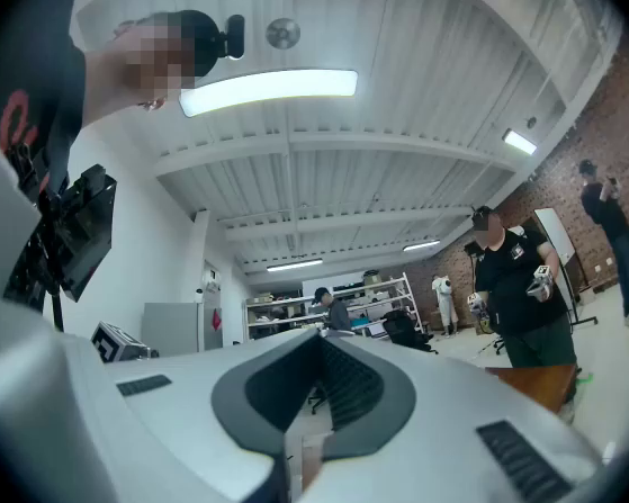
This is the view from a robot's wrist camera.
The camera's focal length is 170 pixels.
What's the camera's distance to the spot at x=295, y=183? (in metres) around 2.199m
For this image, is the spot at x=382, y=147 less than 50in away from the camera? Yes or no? no
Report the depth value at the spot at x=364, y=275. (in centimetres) around 431.2cm
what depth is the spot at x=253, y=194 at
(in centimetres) around 221.9cm
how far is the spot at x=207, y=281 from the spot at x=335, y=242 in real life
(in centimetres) around 284.4cm
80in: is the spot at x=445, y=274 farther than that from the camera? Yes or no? yes
